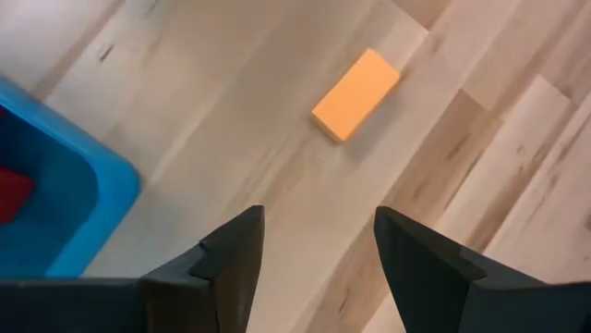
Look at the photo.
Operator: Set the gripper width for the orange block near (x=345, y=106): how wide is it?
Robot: Roughly 2.9 centimetres
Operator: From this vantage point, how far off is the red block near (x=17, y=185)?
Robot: Roughly 17.5 centimetres
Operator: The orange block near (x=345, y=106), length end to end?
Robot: Roughly 6.1 centimetres
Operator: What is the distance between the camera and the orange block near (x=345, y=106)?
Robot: Roughly 19.6 centimetres
